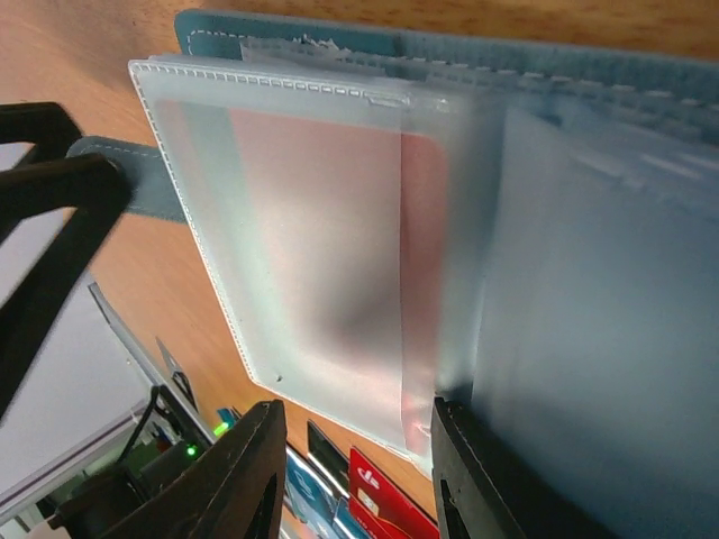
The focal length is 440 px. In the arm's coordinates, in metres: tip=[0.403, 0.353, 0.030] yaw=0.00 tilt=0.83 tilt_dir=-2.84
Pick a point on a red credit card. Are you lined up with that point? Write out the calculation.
Red credit card: at (388, 515)
Where the gripper would land if lowered vertically: (389, 397)
Gap right in the picture ≈ -0.004 m
Gap up in the picture ≈ -0.086 m
Picture right, in the arm's axes = (cos(yaw), sin(yaw)) = (cos(0.00), sin(0.00)) = (1.000, 0.000)
Picture up, in the arm's axes = (-sin(yaw), cos(yaw)) = (0.000, 1.000)
Move = gap right × picture right + gap up × picture up = -0.004 × (1.000, 0.000) + (-0.086) × (0.000, 1.000) = (-0.004, -0.086) m
Target = tip + move = (0.403, 0.353) + (-0.004, -0.086) = (0.399, 0.267) m
Distance to move = √((-0.004)² + (-0.086)²) = 0.086 m
Lined up (within 0.02 m)? 0.086 ≥ 0.02, so no
